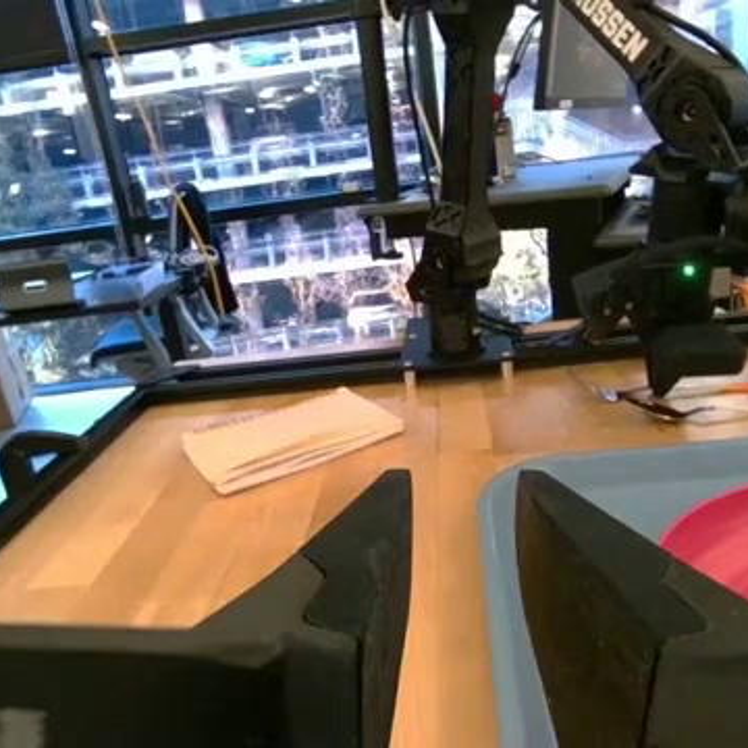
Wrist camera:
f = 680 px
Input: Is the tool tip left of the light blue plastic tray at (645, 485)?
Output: yes
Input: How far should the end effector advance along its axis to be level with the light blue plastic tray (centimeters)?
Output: around 35 cm
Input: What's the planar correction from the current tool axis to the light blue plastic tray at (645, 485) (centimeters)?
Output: right 17 cm and down 19 cm
